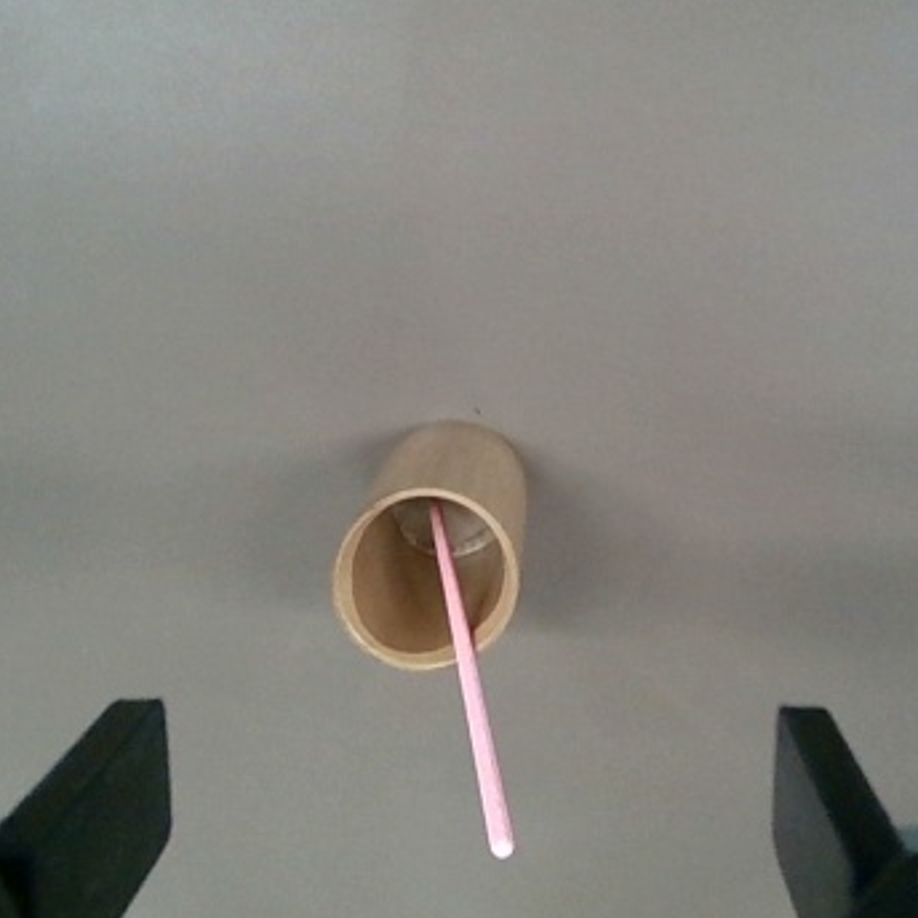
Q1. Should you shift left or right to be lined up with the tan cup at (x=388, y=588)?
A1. Left

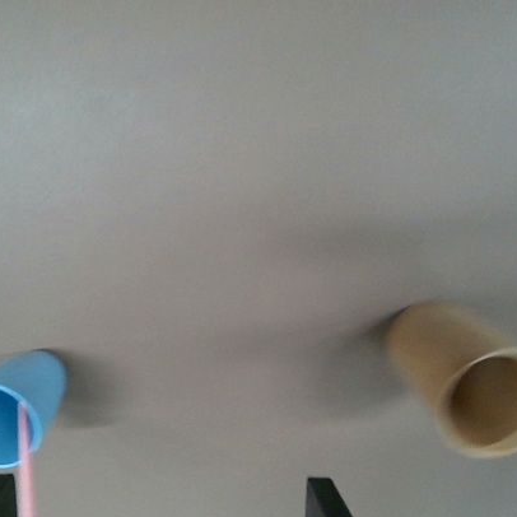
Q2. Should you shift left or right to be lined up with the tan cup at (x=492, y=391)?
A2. Right

